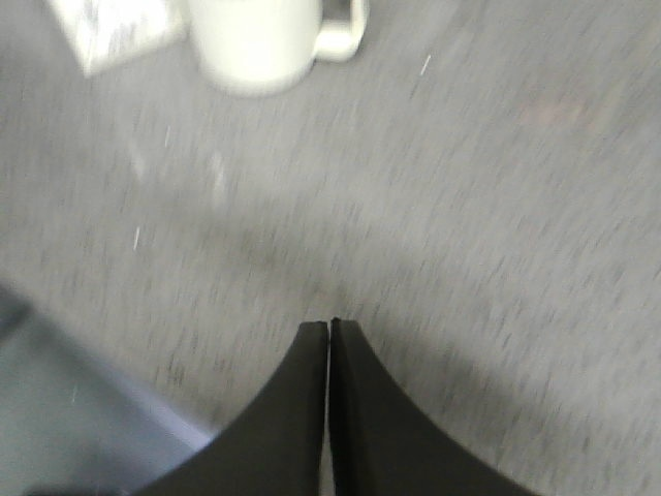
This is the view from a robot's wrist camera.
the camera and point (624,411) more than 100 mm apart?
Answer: Yes.
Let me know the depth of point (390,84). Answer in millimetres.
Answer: About 320 mm.
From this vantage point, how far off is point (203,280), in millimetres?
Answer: About 247 mm.
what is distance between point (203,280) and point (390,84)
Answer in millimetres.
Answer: About 170 mm.
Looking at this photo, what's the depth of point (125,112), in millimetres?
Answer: About 307 mm.
